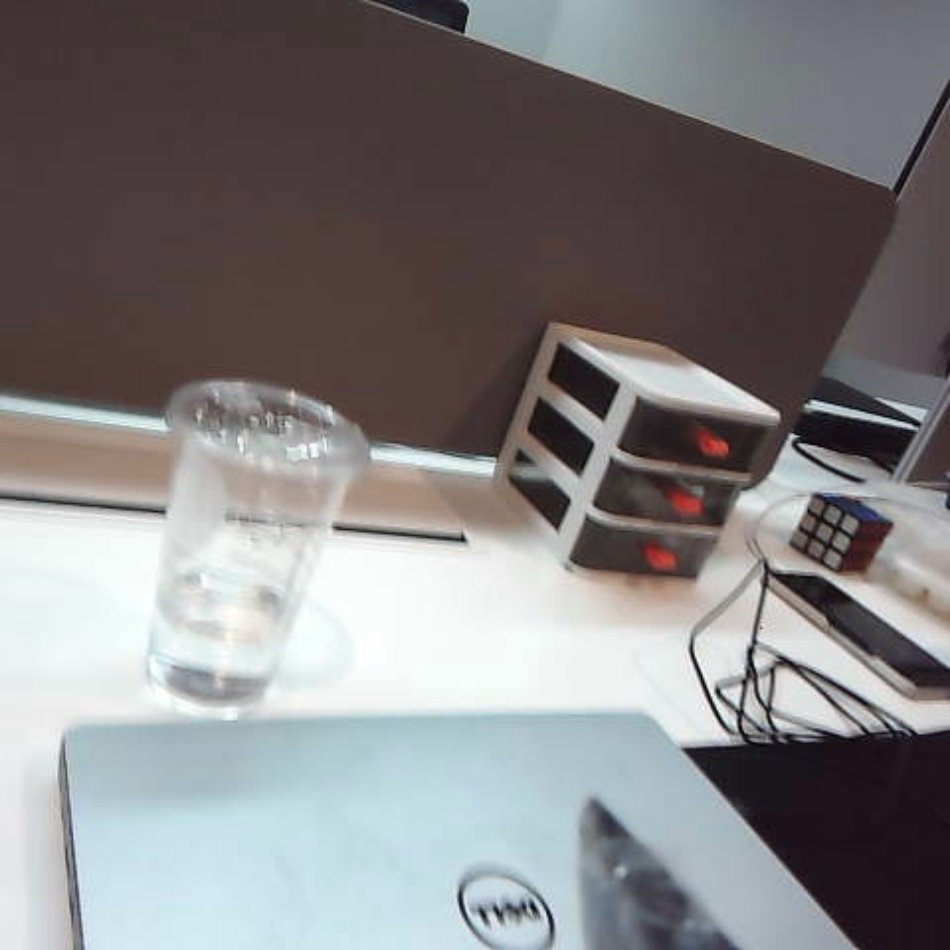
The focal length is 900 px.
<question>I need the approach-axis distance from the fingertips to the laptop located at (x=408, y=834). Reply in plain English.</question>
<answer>The remaining forward travel before the fingers are even with the laptop located at (x=408, y=834) is 193 mm.</answer>
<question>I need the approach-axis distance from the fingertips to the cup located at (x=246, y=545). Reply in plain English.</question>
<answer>The remaining forward travel before the fingers are even with the cup located at (x=246, y=545) is 268 mm.</answer>
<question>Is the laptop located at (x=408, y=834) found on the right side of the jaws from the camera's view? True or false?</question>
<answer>true</answer>
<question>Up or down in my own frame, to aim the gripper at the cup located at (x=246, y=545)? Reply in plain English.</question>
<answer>To aim directly at the cup located at (x=246, y=545), the end effector must shift, in its own frame, down.</answer>
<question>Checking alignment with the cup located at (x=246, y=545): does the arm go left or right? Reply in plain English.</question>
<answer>To reach the cup located at (x=246, y=545), the hand has to go left.</answer>
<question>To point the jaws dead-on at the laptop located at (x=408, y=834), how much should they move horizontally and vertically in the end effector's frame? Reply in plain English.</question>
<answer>The sideways and vertical offset from the gripper's axis to the laptop located at (x=408, y=834) is 26 mm to the right and 234 mm down.</answer>
